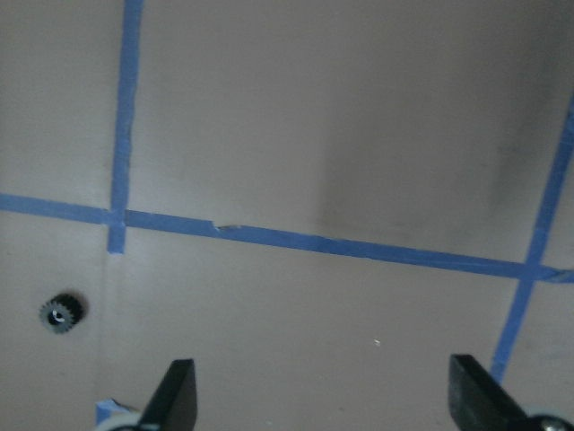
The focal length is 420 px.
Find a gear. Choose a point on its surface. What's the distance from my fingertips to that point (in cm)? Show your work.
Where the fingertips would meet: at (319, 365), depth ≈ 16.0 cm
Gear: at (63, 312), depth ≈ 24.7 cm
Ahead = object depth − fingertip depth = 24.7 − 16.0 = 8.7 cm
Right of the fingertips ≈ -14.6 cm
Down from the fingertips ≈ 0.0 cm
Total distance = √(ahead² + right² + down²) = √(8.7² + (-14.6)² + 0.0²) = 17.0 cm
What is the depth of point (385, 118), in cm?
22.8
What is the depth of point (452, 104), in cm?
22.6
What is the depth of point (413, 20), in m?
0.216
